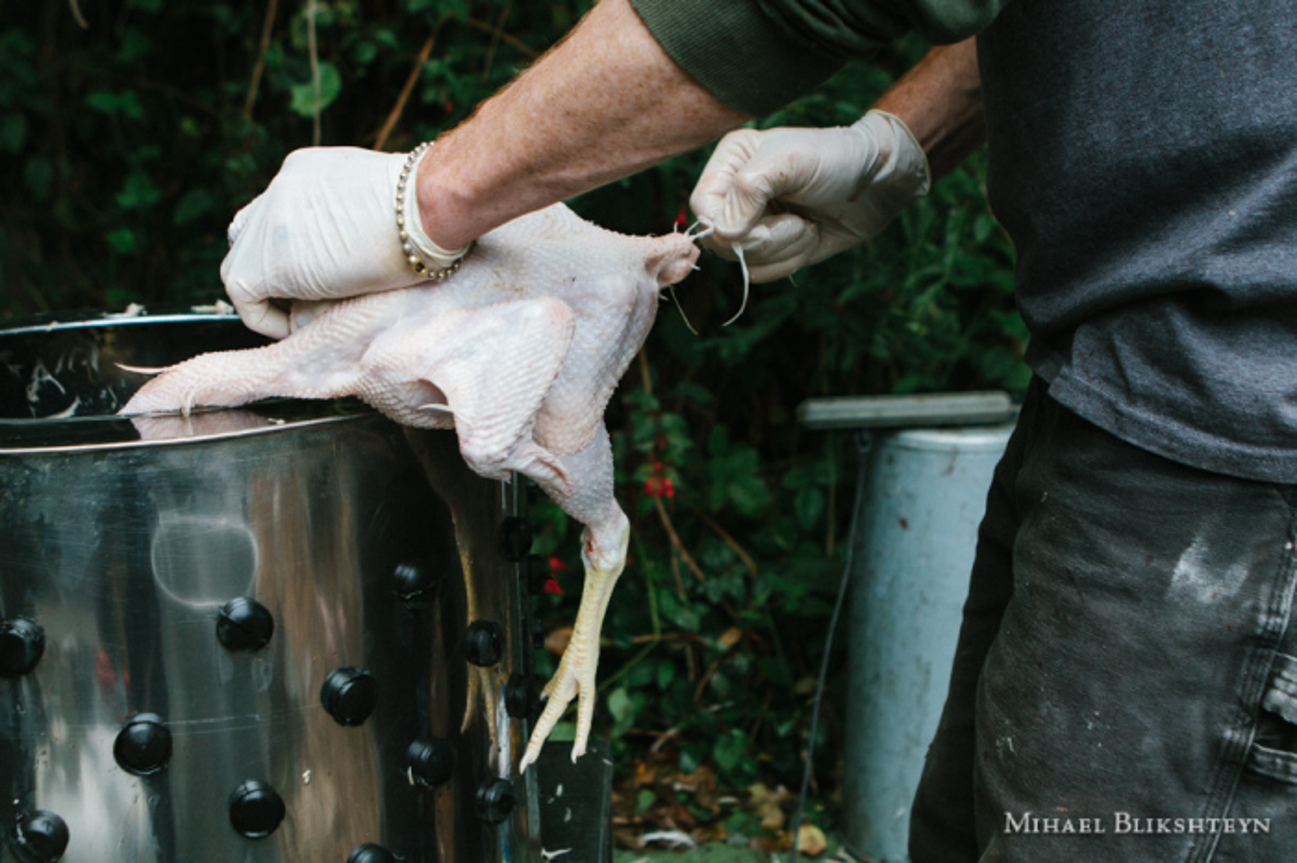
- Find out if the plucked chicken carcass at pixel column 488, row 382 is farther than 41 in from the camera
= No
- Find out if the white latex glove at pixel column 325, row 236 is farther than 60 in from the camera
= No
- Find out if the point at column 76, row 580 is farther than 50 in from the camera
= No
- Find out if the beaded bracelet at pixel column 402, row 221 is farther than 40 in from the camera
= No
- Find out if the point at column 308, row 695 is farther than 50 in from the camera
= No
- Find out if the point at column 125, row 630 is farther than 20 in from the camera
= Yes
